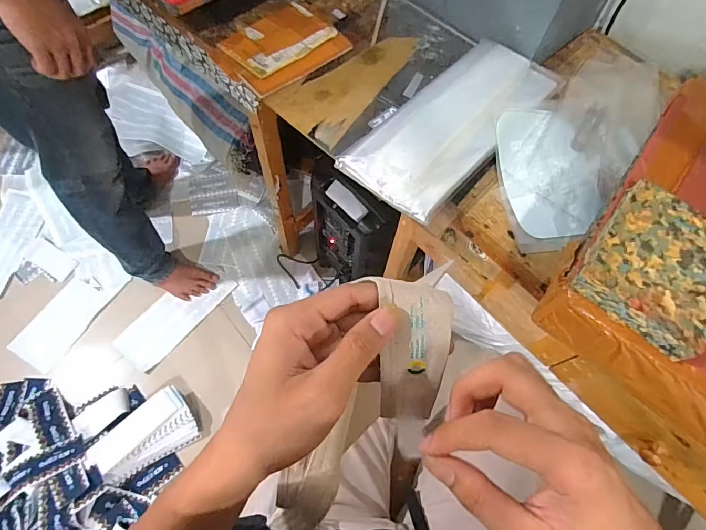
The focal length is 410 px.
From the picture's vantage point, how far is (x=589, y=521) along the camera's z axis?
19.8 cm

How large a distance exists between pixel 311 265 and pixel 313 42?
0.770m

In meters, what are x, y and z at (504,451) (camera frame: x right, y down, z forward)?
(0.077, 0.094, 0.209)

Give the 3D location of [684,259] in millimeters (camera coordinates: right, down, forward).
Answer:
(294, -5, 363)

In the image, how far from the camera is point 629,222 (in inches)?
14.79

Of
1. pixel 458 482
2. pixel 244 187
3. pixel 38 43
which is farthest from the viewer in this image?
pixel 244 187

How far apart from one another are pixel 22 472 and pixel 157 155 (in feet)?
3.371

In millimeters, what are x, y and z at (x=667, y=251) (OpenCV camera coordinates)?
(281, -13, 367)

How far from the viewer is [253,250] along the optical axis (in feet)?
4.469

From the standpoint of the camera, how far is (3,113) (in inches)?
30.45

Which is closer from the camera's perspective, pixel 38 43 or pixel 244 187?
pixel 38 43

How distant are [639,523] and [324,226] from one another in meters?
0.983

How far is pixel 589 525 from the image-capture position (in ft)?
0.653

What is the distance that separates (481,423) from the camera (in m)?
0.216

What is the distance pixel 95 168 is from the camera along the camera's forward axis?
35.56 inches

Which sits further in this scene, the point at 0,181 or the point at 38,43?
the point at 0,181

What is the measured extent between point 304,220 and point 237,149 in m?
0.335

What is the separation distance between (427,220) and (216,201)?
1.095m

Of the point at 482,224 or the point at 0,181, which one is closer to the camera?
the point at 482,224

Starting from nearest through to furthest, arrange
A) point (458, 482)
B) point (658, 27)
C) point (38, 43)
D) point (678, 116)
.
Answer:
1. point (458, 482)
2. point (678, 116)
3. point (38, 43)
4. point (658, 27)

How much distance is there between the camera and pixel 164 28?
81.5 cm

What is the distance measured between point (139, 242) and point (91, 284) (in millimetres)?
313

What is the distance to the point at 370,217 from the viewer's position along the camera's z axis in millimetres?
940
